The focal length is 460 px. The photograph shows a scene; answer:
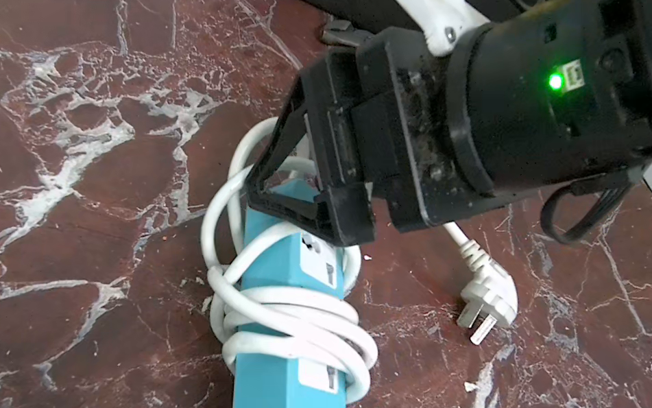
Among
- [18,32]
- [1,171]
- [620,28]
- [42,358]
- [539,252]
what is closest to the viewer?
[620,28]

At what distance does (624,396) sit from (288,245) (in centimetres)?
30.2

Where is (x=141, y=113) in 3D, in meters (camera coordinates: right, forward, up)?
(-0.131, 0.309, 0.059)

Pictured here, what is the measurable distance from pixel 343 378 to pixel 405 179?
9.4 cm

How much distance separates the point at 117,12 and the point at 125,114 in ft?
0.33

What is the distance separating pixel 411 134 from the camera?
0.559 feet

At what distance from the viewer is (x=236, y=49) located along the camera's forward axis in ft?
1.27

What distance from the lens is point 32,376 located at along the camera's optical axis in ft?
0.65

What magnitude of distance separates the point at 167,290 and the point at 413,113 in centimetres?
16.4

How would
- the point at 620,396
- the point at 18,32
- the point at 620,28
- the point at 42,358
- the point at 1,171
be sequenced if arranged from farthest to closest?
the point at 620,396 → the point at 18,32 → the point at 1,171 → the point at 42,358 → the point at 620,28

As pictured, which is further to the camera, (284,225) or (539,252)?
(539,252)

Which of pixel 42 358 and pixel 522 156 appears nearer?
pixel 522 156

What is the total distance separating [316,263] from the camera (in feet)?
0.74

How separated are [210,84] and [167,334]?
0.19 m

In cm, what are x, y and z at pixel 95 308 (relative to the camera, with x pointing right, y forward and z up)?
(-12.5, 22.8, -5.3)

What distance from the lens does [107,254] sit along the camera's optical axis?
0.809 ft

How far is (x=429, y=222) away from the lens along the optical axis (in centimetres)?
16.8

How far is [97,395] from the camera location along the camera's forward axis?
20.8 cm

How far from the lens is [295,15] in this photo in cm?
44.7

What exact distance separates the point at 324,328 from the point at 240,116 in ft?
0.65

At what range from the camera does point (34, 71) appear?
0.938ft

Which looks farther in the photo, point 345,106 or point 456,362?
point 456,362

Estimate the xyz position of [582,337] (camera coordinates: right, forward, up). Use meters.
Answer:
(0.190, 0.392, -0.098)
